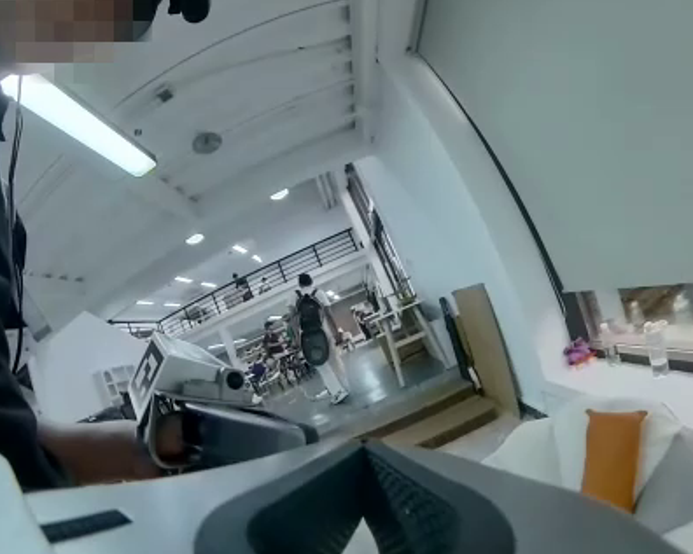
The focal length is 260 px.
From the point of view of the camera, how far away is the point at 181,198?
7.911ft

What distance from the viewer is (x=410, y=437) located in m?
1.790

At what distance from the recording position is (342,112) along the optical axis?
2347mm

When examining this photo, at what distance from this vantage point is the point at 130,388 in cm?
19.6

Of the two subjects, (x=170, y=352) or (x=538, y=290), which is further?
(x=538, y=290)

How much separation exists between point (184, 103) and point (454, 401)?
10.115 feet

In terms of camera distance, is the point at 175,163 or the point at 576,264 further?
the point at 175,163

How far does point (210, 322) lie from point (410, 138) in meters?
4.090

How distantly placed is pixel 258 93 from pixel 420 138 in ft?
4.035

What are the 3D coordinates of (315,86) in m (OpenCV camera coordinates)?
(-0.263, -1.530, 1.929)

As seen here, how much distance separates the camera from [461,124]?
141.8 cm

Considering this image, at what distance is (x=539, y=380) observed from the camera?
1.219 metres

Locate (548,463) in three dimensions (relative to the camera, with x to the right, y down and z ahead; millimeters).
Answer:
(735, 669, 658)

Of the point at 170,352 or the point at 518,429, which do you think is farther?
the point at 518,429

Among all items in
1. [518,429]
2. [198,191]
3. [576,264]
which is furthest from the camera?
[198,191]

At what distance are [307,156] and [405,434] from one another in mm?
2742

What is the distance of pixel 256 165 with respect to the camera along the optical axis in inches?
101.04

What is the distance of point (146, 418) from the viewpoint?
0.171 meters

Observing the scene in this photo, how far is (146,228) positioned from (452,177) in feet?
9.848

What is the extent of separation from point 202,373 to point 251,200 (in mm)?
2667

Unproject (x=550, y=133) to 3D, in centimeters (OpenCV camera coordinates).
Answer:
(84.7, -64.5, 89.3)

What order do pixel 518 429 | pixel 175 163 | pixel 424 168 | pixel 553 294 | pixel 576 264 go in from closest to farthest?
1. pixel 518 429
2. pixel 576 264
3. pixel 553 294
4. pixel 424 168
5. pixel 175 163

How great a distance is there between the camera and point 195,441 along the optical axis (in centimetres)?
16.3
